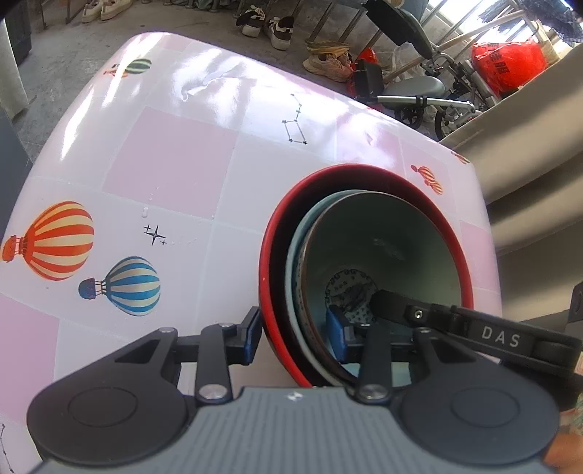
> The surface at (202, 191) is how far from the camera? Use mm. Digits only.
203
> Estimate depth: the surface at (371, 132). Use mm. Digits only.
309
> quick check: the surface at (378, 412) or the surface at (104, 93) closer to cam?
surface at (378, 412)
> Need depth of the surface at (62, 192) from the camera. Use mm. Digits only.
155
